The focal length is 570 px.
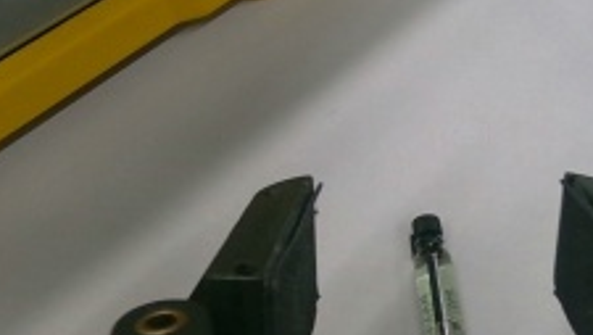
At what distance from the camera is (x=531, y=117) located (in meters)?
0.17

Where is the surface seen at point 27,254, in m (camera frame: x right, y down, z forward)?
(-0.075, 0.025, 0.173)

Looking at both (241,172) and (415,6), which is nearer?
(241,172)

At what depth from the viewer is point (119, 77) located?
20.6 cm

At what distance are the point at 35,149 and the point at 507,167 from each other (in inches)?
5.81

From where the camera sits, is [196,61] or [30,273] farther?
[196,61]

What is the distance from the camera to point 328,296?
0.497ft

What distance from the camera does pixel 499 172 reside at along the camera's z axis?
0.537 feet

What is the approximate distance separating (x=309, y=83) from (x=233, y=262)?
12.2 cm

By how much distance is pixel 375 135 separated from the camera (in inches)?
7.00

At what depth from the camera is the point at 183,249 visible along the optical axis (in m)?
0.17

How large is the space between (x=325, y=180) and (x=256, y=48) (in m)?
0.06

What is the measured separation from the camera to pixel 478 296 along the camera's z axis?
14.4cm

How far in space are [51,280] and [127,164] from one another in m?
0.04

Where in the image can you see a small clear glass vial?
(444, 320)

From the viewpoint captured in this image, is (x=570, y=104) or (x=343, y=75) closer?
(x=570, y=104)

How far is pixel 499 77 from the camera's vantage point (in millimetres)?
183

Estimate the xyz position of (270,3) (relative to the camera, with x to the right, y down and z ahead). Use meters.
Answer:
(-0.009, -0.060, 0.217)
